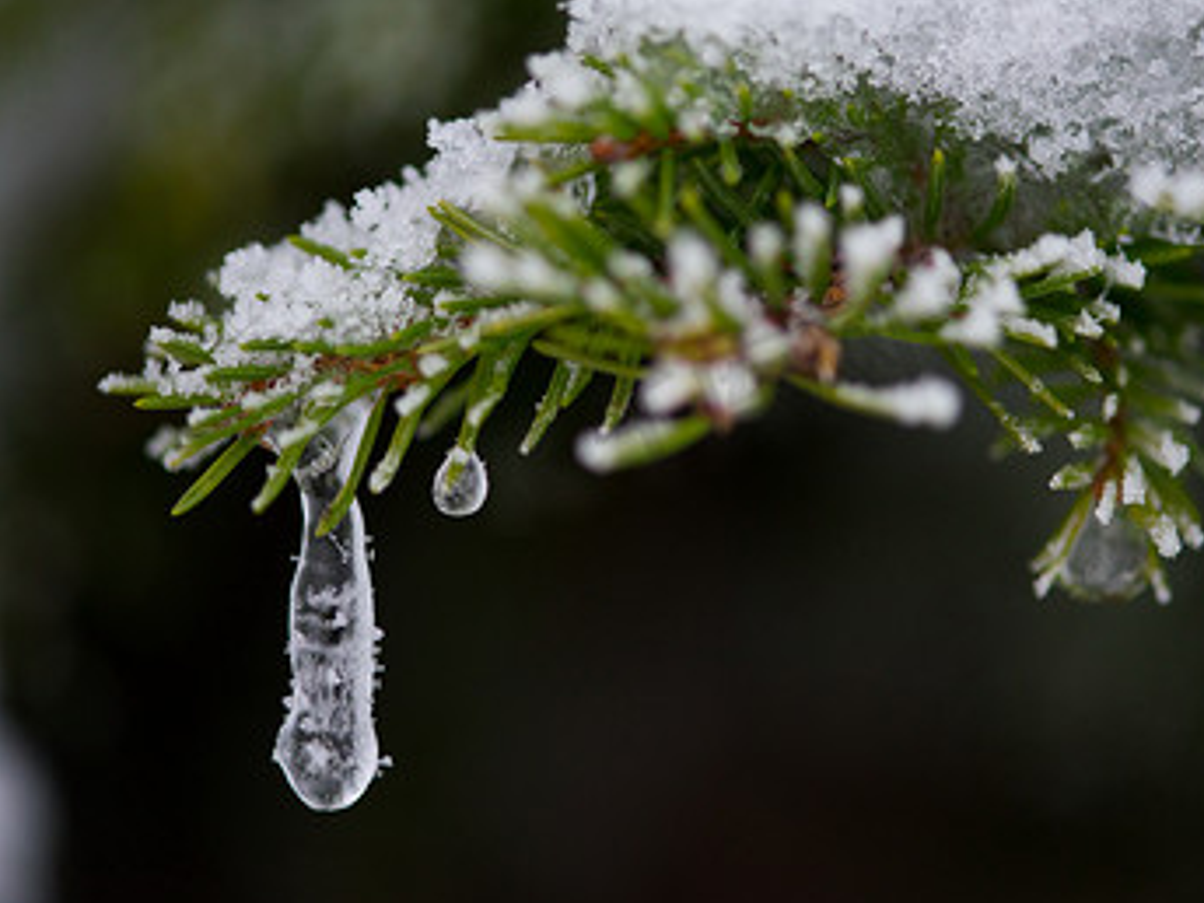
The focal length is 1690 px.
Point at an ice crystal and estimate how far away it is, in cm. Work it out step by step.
Pixel: (330, 638)
Opposite edges: (327, 810), (344, 411)
Size in pixels = √((344 - 327)² + (810 - 411)²) = 399 px
Physical size ≈ 4.1 cm
Distance = focal length · physical size / size in pixels = 1690 · 4.1 / 399 = 17.4 cm
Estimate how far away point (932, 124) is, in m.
0.150
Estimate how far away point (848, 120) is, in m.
0.146
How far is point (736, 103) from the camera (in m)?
0.143
